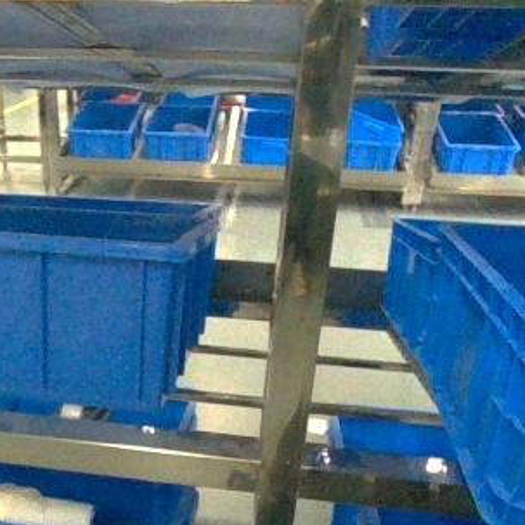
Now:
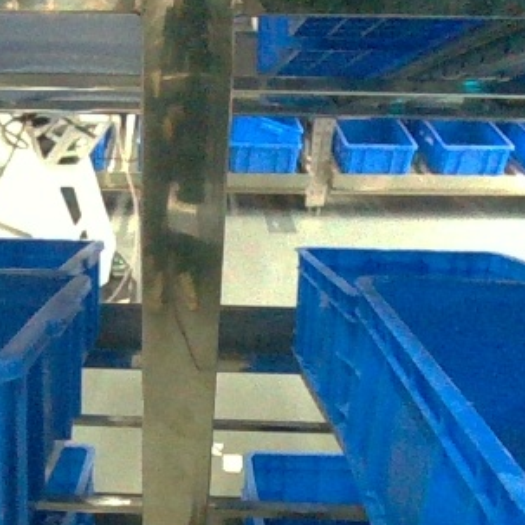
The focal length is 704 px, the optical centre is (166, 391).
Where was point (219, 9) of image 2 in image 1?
[353, 1]
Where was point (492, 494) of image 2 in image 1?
[518, 331]
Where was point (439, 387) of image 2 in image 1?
[491, 277]
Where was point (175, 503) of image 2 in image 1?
[295, 339]
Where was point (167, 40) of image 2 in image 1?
[319, 14]
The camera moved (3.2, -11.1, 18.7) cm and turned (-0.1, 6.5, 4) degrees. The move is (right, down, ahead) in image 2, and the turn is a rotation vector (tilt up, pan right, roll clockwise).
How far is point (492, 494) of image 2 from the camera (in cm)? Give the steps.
In image 1: (518, 331)
Lens distortion: small
Corrected for the turn = (518, 331) rotated by (0.1, -6.5, -4) degrees = (419, 312)
Parallax in y = 312 - 494 = -182 px
Pixels from centre = 312 - 391 = -79 px
Depth = (focal length * move down - pixels from centre * move ahead) / parallax = (704 * (-11.1) - (-79) * 18.7) / (-182) = (-7814.4 - (-1477.3)) / (-182) = -6337.1 / (-182) = 34.8 cm
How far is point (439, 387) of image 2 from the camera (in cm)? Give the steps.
In image 1: (491, 277)
Lens distortion: small
Corrected for the turn = (491, 277) rotated by (0.1, -6.5, -4) degrees = (390, 262)
Parallax in y = 262 - 387 = -125 px
Pixels from centre = 262 - 391 = -129 px
Depth = (focal length * move down - pixels from centre * move ahead) / parallax = (704 * (-11.1) - (-129) * 18.7) / (-125) = (-7814.4 - (-2412.3)) / (-125) = -5402.1 / (-125) = 43.2 cm
